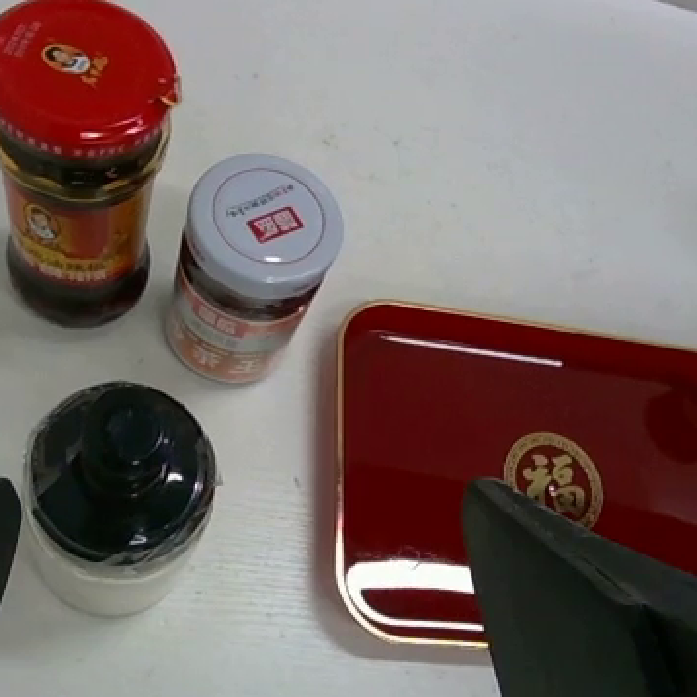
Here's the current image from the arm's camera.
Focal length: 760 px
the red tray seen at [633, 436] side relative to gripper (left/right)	Right
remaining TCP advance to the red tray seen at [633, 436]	16.6 cm
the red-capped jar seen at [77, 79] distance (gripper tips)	16.8 cm
